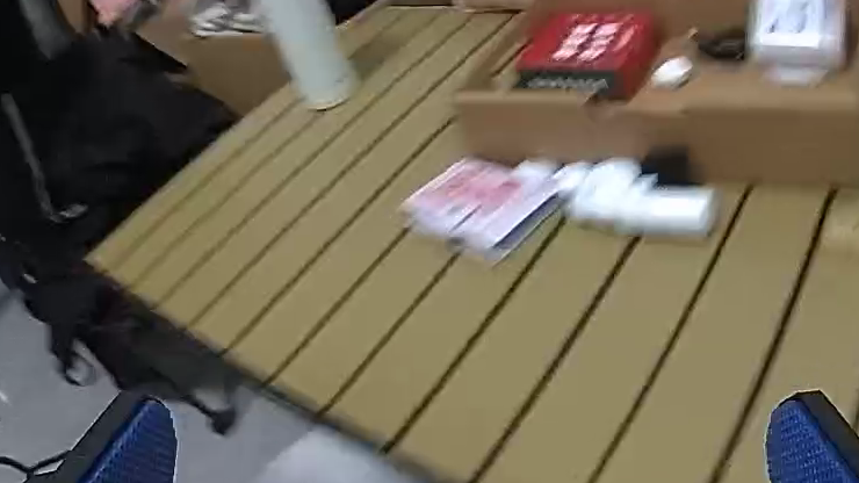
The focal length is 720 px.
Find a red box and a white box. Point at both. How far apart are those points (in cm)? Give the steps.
Red box: at (584, 47), depth ≈ 63.1 cm
White box: at (799, 23), depth ≈ 53.5 cm
Offset across the image ≈ 16.9 cm
Depth offset = 63.1 − 53.5 = 9.6 cm
Total distance = √(offset across the image² + depth offset²) = √(16.9² + 9.6²) = 19.4 cm
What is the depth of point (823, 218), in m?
0.436
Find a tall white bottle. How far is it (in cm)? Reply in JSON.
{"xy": [305, 29], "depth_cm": 72.1}
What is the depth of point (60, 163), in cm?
101.3
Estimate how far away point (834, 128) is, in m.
0.414
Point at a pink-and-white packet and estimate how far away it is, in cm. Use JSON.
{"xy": [479, 203], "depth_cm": 52.7}
